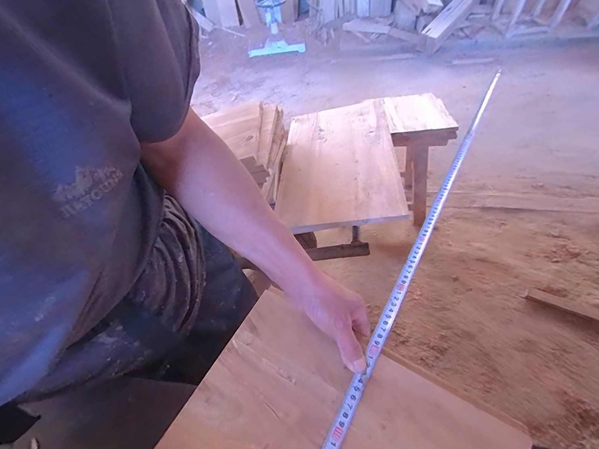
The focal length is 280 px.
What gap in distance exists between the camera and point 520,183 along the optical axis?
169.0 cm

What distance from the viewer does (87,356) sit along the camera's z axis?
0.974ft

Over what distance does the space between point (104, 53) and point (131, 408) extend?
39.7 cm

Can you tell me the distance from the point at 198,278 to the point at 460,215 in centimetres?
149.5

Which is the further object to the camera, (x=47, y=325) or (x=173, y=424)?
(x=173, y=424)

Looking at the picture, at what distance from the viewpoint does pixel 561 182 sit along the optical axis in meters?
1.652

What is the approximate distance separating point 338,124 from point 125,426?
0.825m

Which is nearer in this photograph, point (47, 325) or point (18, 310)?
point (18, 310)

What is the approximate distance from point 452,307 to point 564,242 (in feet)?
2.344

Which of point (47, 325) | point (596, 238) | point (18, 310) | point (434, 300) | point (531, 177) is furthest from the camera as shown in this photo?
point (531, 177)

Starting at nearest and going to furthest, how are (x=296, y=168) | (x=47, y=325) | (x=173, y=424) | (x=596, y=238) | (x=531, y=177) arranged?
(x=47, y=325)
(x=173, y=424)
(x=296, y=168)
(x=596, y=238)
(x=531, y=177)

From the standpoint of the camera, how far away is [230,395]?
0.333 m

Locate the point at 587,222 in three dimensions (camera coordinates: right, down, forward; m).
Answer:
(1.452, -0.010, 1.385)

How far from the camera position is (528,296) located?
3.775ft

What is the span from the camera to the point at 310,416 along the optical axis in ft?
1.032

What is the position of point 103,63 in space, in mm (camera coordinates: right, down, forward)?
(-131, -108, 183)

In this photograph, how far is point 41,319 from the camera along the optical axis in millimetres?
206

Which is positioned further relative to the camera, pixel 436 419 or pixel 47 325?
pixel 436 419

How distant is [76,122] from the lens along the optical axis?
0.585 ft

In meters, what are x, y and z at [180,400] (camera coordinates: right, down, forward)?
(-0.154, 0.227, 0.356)

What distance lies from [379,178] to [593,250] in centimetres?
136.2

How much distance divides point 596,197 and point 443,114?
1.125 m

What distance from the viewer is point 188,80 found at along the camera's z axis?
27.1 cm
